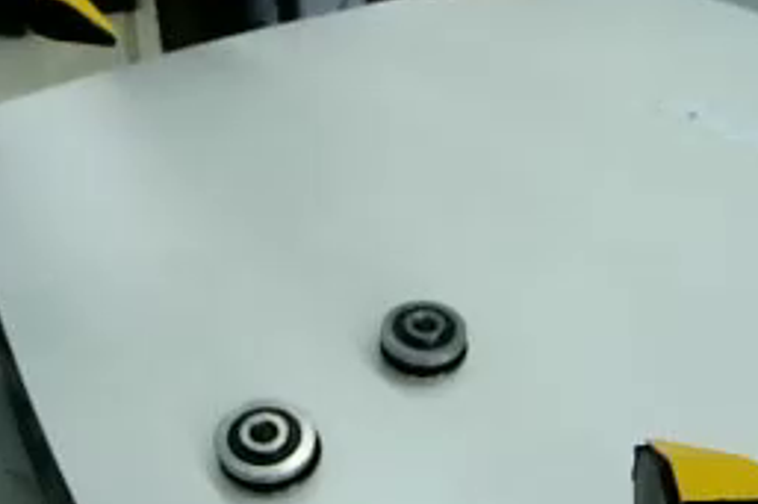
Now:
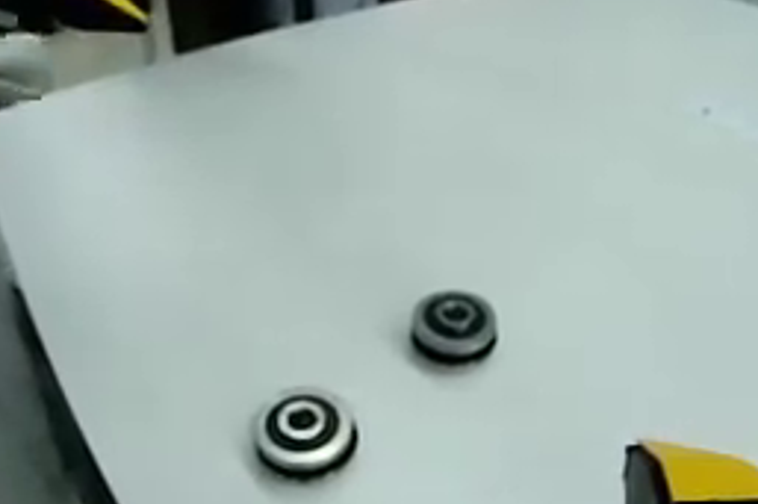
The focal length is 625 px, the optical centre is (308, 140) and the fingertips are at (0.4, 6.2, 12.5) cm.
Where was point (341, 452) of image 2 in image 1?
[304, 465]
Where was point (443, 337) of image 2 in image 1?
[412, 348]
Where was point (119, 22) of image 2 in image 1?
[87, 32]
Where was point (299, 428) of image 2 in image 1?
[261, 441]
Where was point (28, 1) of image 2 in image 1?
[2, 5]
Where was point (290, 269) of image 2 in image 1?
[262, 274]
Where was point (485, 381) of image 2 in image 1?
[455, 393]
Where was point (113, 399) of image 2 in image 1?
[82, 403]
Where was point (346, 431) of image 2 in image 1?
[309, 444]
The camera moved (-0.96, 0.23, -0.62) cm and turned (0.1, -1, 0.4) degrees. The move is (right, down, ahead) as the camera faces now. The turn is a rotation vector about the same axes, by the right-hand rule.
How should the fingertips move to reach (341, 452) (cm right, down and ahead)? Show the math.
In image 1: (304, 465)
Lens distortion: too large to triangulate
Estimated depth ≈ 23.0 cm
Right of the camera ≈ 1.4 cm
Down from the camera ≈ 12.6 cm
From the fingertips = (right, down, depth) - fingertips = (1.4, 12.6, 23.0) - (0.4, 6.2, 12.5) = (1.0, 6.4, 10.5) cm
Between the fingers? no
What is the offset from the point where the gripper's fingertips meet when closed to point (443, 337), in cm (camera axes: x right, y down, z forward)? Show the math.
In image 1: (412, 348)
Lens distortion: too large to triangulate
Estimated depth ≈ 28.1 cm
Right of the camera ≈ 6.4 cm
Down from the camera ≈ 9.4 cm
From the fingertips = (right, down, depth) - fingertips = (6.4, 9.4, 28.1) - (0.4, 6.2, 12.5) = (6.0, 3.2, 15.6) cm
Between the fingers? no
